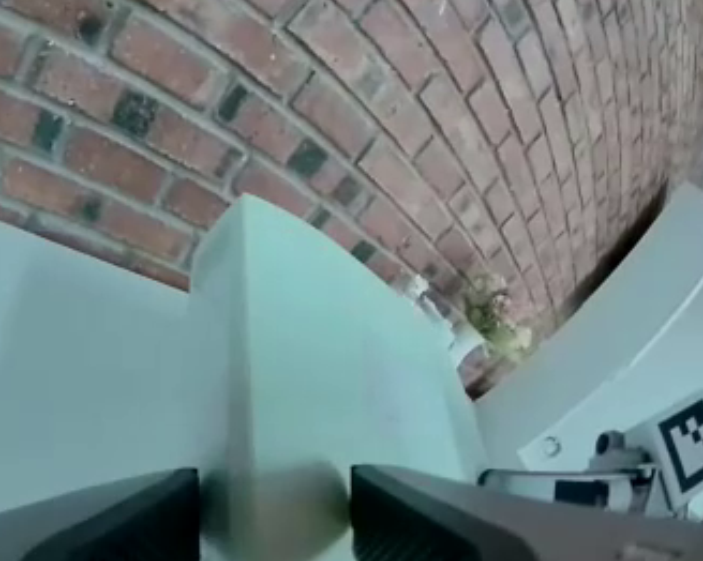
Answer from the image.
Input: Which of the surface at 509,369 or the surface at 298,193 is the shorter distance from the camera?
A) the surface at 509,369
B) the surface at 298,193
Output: B
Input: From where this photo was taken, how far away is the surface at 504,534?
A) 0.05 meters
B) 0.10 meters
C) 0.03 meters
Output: A
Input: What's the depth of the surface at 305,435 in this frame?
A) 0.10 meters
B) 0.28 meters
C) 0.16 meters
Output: A
